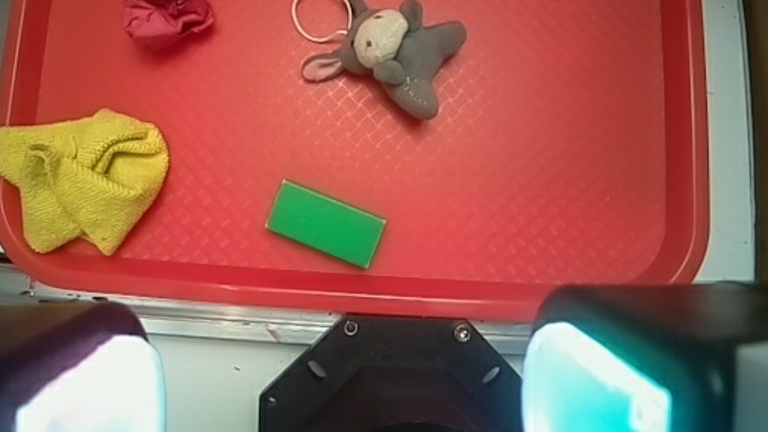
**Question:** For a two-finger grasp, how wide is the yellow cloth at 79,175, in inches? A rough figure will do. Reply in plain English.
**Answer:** To grasp the yellow cloth at 79,175, the gripper must open about 3 in.

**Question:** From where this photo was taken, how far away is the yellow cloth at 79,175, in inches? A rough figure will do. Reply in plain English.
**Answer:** The yellow cloth at 79,175 has a depth from the camera of 10 in.

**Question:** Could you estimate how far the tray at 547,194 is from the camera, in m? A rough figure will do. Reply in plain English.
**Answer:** The distance from the camera to the tray at 547,194 is 0.29 m.

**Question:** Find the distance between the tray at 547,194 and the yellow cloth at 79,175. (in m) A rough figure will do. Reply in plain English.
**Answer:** The distance from the tray at 547,194 to the yellow cloth at 79,175 is 0.26 m.

